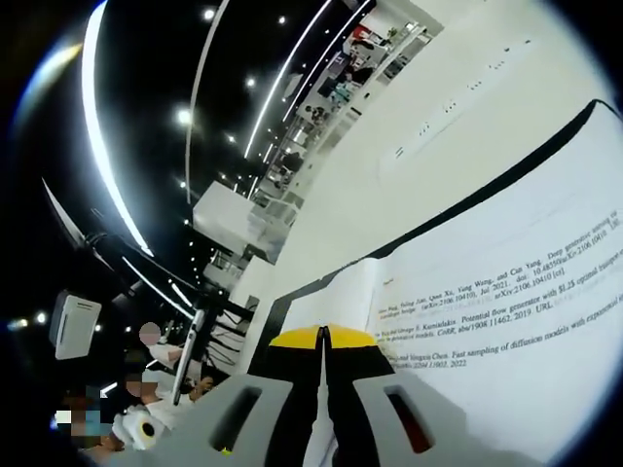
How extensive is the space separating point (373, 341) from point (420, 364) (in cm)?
2.9

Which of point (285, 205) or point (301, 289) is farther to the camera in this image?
point (285, 205)

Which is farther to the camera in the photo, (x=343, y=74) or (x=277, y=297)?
(x=343, y=74)

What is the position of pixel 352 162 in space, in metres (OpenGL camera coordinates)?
(0.065, 0.147, -0.378)

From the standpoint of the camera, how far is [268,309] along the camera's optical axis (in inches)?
14.65

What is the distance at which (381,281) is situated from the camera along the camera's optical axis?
0.115m

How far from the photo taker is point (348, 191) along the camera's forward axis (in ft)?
1.008

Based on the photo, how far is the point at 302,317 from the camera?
0.207 m

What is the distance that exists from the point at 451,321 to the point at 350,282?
0.300 feet

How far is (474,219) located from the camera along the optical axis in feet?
0.245

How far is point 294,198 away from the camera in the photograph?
3.098m

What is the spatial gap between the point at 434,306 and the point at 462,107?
17.4 cm

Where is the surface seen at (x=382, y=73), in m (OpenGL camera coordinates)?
(0.597, 1.571, -1.425)

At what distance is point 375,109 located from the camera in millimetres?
486

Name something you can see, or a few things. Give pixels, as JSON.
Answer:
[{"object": "printed page", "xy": [506, 292]}]

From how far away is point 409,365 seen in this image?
66mm

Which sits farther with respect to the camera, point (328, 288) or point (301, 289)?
point (301, 289)

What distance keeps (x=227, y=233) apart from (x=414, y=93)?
4363 mm
